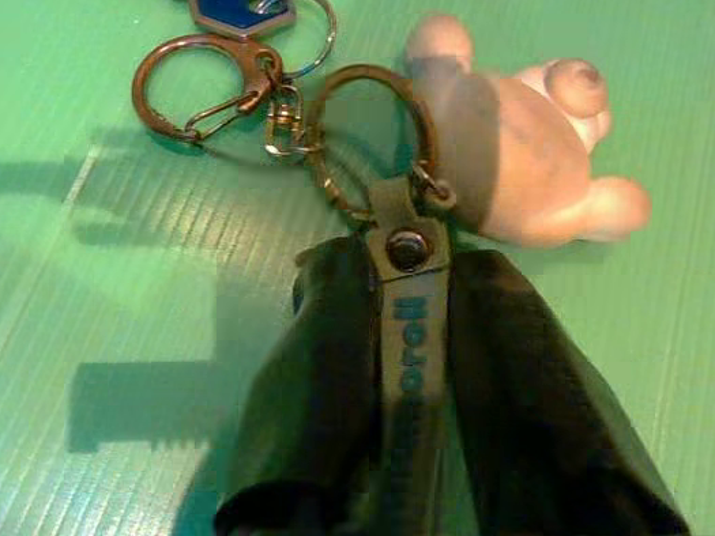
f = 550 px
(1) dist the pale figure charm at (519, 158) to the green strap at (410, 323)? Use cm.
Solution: 3.5 cm.
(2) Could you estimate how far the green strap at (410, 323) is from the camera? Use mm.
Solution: 87 mm.
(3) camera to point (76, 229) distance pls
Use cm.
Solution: 10.6 cm.
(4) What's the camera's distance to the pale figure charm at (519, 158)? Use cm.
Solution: 9.4 cm.
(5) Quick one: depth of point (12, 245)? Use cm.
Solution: 10.4 cm.
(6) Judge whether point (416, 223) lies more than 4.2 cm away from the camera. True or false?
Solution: True.
